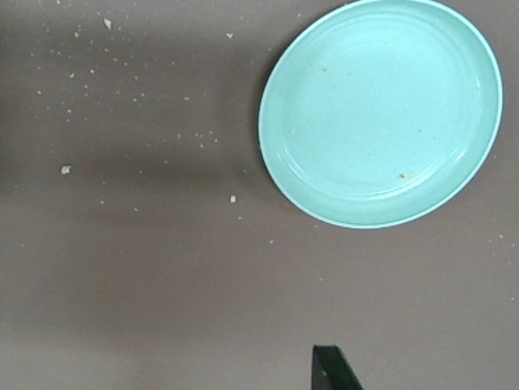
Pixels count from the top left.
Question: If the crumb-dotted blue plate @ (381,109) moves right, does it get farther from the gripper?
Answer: Yep.

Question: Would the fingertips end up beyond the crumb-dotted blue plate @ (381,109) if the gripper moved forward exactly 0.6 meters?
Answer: Yep.

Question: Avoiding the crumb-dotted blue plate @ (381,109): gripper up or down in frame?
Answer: Down.

